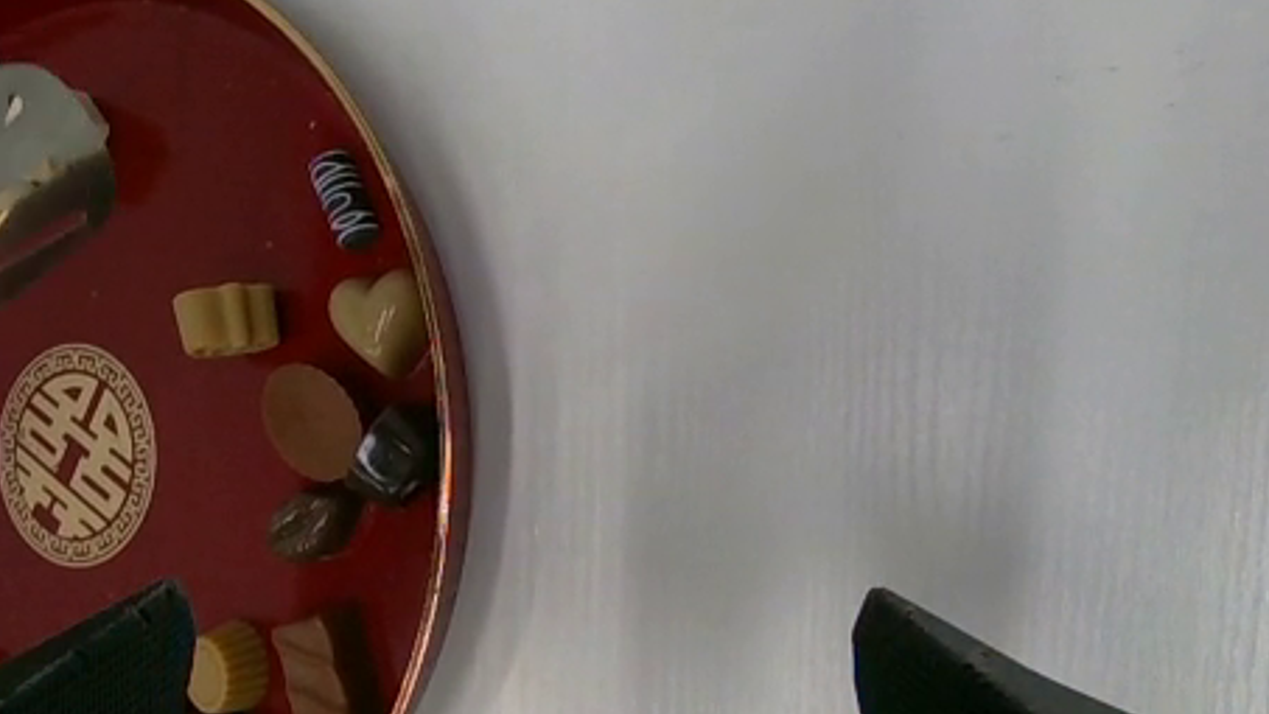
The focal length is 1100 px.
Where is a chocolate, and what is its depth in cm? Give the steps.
Location: (315, 522)
Endpoints: (270, 526), (354, 526)
Apparent span = 354 − 270 = 84 px
True span ≈ 2.3 cm
Depth = focal length × true span / apparent span = 1100 × 2.3 / 84 = 30.1 cm
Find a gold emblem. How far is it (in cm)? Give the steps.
Location: (77, 429)
Endpoints: (77, 345), (77, 567)
Apparent span = 567 − 345 = 222 px
True span ≈ 6.9 cm
Depth = focal length × true span / apparent span = 1100 × 6.9 / 222 = 34.2 cm
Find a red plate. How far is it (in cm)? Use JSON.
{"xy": [219, 102], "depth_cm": 31.4}
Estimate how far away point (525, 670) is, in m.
0.280
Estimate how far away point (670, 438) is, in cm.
26.2
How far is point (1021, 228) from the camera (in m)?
0.227
